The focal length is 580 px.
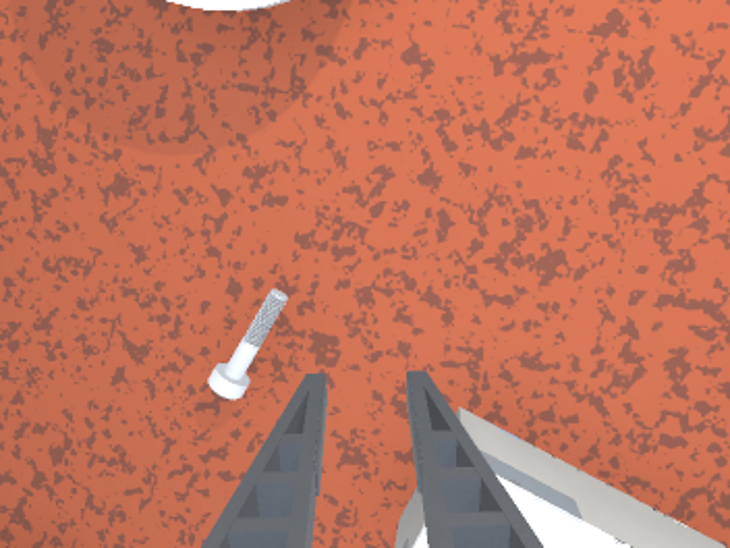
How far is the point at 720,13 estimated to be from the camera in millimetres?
252

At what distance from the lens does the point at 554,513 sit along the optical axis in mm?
233

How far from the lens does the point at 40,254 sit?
316 millimetres

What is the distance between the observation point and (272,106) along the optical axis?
28.7 cm

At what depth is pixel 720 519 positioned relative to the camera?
0.923ft

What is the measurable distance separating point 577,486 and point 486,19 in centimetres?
21.7

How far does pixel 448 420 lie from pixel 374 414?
6.67 inches

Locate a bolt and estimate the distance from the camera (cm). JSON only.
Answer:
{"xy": [235, 372], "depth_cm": 29.3}

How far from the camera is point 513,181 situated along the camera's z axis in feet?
0.901

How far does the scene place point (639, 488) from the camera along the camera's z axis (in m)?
0.285

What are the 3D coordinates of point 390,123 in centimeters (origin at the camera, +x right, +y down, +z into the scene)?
(1.3, -7.3, 28.0)

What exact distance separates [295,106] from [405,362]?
0.138 m

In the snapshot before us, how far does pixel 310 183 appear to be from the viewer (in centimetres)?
28.9

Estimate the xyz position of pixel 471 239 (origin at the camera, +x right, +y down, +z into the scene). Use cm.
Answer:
(5.2, -1.7, 28.1)
